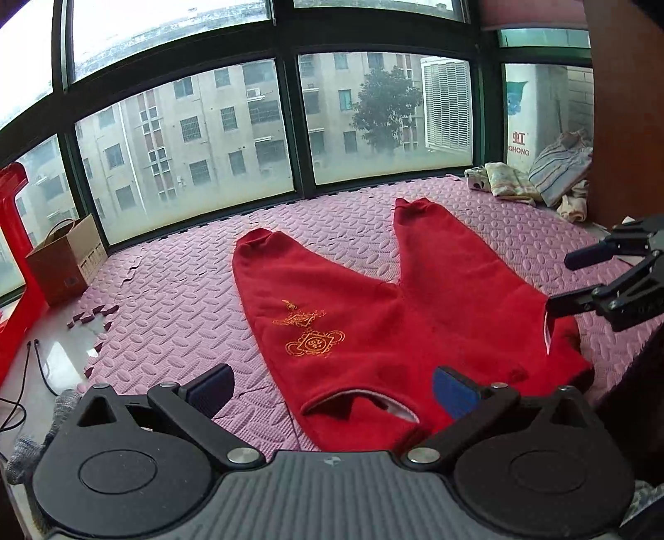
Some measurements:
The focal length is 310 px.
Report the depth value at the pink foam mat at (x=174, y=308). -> 41.0 centimeters.
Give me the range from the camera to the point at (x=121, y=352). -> 33.4 centimeters.
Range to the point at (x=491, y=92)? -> 73.9 centimeters.
